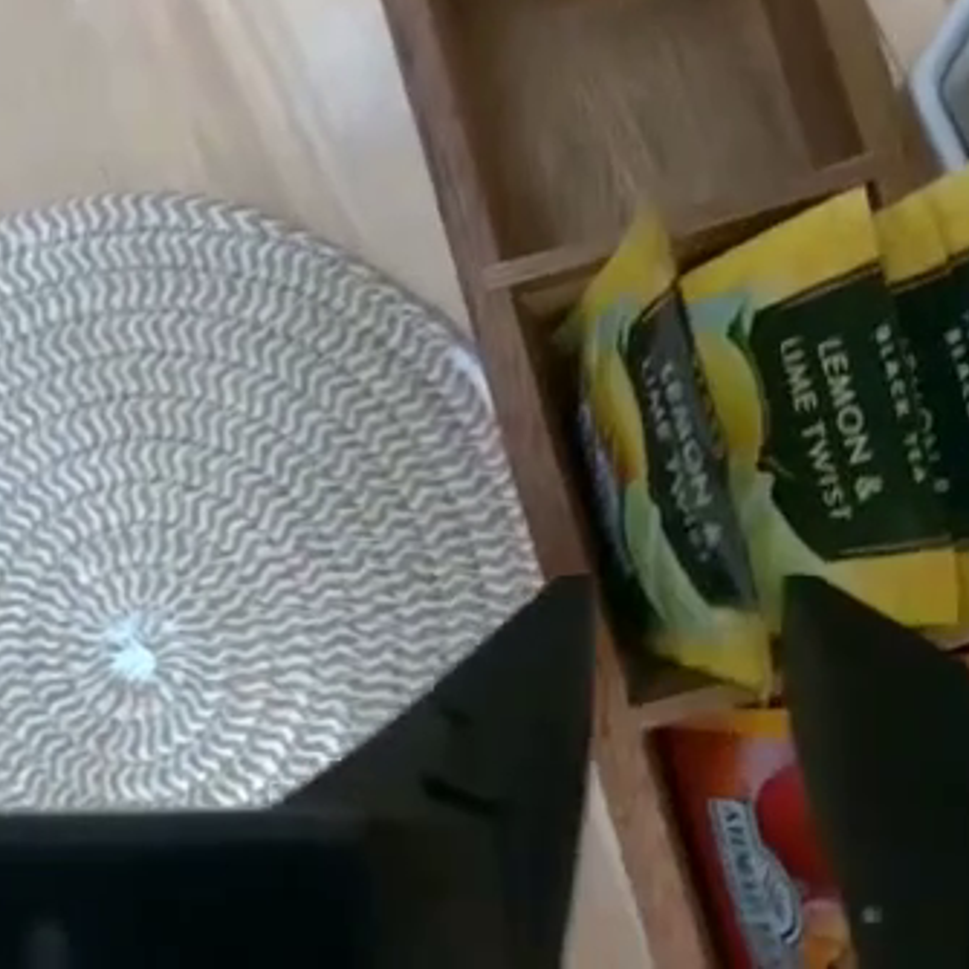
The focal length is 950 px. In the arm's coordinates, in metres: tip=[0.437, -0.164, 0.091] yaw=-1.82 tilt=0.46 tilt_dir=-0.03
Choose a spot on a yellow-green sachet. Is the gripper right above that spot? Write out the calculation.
Yellow-green sachet: at (643, 417)
Spot straight below the gripper: (710, 596)
Gap right in the image ~ -0.010 m
Gap up in the image ~ 0.026 m
Image right, in the arm's axes = (cos(yaw), sin(yaw)) = (cos(-1.82), sin(-1.82)) = (-0.247, -0.969)
Image up, in the arm's axes = (-sin(yaw), cos(yaw)) = (0.969, -0.247)
Move = gap right * image right + gap up * image up = -0.010 * (-0.247, -0.969) + 0.026 * (0.969, -0.247) = (0.028, 0.003) m
Target = tip + move = (0.437, -0.164) + (0.028, 0.003) = (0.465, -0.161) m
Length of the move = sqrt(0.028**2 + 0.003**2) = 0.028 m
Lined up (within 0.02 m)? 0.028 >= 0.02, so no
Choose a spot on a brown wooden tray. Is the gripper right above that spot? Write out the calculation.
Brown wooden tray: at (643, 62)
Spot straight below the gripper: (710, 596)
Gap right in the image ~ -0.014 m
Gap up in the image ~ 0.106 m
Image right, in the arm's axes = (cos(yaw), sin(yaw)) = (cos(-1.82), sin(-1.82)) = (-0.247, -0.969)
Image up, in the arm's axes = (-sin(yaw), cos(yaw)) = (0.969, -0.247)
Move = gap right * image right + gap up * image up = -0.014 * (-0.247, -0.969) + 0.106 * (0.969, -0.247) = (0.106, -0.013) m
Target = tip + move = (0.437, -0.164) + (0.106, -0.013) = (0.543, -0.177) m
Length of the move = sqrt(0.106**2 + (-0.013)**2) = 0.107 m
Lined up (within 0.02 m)? 0.107 >= 0.02, so no
